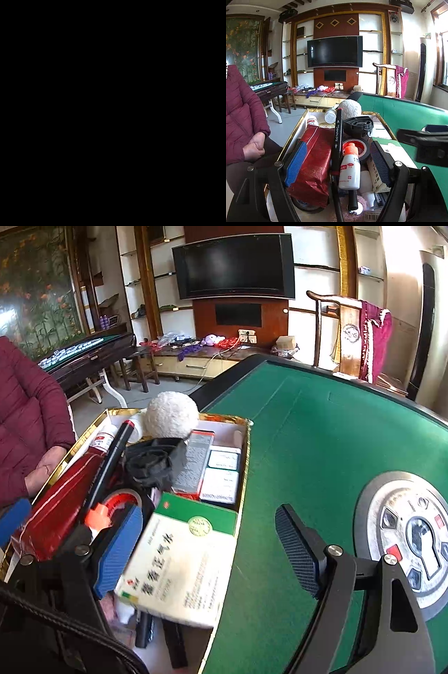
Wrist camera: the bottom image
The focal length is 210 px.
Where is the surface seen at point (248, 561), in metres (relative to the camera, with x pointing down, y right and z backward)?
(0.103, 0.024, -0.177)

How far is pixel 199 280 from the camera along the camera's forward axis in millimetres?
1591

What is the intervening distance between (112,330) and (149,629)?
9.917ft

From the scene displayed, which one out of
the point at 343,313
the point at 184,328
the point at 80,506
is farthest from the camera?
the point at 184,328

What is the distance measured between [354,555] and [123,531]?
0.693ft

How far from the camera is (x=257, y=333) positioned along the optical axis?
6.107ft

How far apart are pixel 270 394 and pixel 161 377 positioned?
2083 mm

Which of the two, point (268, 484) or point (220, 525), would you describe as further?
point (268, 484)

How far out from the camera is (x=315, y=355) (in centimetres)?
86.1

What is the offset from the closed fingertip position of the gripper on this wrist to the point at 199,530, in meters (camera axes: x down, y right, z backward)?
(0.020, -0.008, -0.020)

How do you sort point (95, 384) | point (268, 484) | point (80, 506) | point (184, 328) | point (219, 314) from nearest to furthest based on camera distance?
1. point (80, 506)
2. point (268, 484)
3. point (95, 384)
4. point (219, 314)
5. point (184, 328)

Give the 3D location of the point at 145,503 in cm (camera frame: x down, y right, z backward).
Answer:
(4.3, -6.2, -15.7)

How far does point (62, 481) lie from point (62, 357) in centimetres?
145.0

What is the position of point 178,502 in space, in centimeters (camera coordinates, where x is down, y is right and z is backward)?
(4.2, -3.6, -16.2)

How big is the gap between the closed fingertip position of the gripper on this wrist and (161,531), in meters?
0.042

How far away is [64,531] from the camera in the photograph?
0.416 feet

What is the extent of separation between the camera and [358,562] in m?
0.066

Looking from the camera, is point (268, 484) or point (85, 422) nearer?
point (268, 484)

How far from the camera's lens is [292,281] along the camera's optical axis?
4.269ft

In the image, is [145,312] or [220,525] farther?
[145,312]

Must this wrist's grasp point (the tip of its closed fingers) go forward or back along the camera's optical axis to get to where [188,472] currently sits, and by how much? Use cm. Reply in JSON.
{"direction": "forward", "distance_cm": 7.0}

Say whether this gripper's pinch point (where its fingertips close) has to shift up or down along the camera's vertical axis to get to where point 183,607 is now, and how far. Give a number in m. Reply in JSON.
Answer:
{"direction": "down", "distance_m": 0.059}

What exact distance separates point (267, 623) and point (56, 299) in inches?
124.66

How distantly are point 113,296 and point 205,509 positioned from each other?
10.615ft

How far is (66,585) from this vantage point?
0.045 meters

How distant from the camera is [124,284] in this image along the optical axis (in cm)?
176.9

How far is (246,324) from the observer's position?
183.4 centimetres
